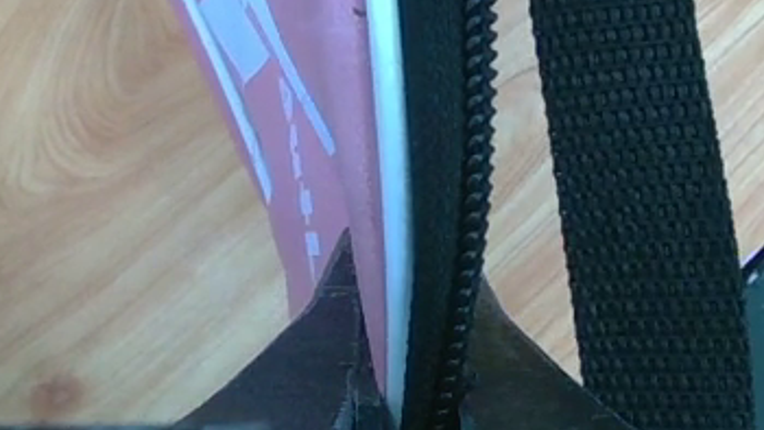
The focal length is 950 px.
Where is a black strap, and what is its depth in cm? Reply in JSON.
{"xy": [642, 195], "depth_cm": 10.7}
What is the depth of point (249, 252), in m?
0.279
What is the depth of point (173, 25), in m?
0.280
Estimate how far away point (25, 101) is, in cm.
27.6
